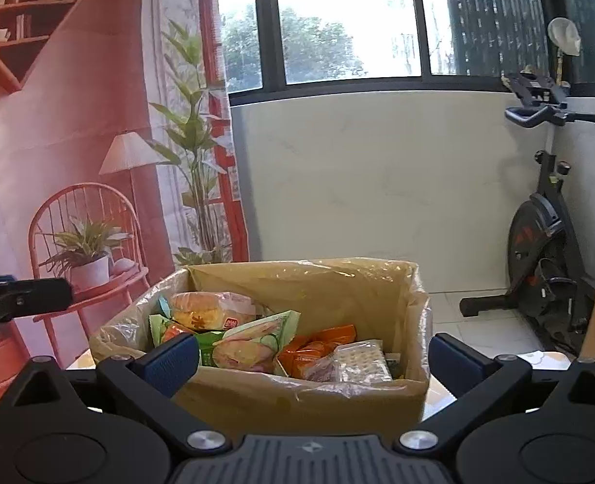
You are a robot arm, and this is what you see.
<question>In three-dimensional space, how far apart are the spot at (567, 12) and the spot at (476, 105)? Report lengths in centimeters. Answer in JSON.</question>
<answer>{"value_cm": 80}</answer>
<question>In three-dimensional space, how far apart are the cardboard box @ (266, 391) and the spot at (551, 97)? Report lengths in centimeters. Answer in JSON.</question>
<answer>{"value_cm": 143}</answer>
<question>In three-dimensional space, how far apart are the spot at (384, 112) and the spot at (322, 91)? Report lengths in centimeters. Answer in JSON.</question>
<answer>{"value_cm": 32}</answer>
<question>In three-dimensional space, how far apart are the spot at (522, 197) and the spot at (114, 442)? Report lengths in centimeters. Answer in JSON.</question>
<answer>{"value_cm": 181}</answer>
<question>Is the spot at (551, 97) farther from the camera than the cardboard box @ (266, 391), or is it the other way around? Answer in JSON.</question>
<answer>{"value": "spot at (551, 97)"}</answer>
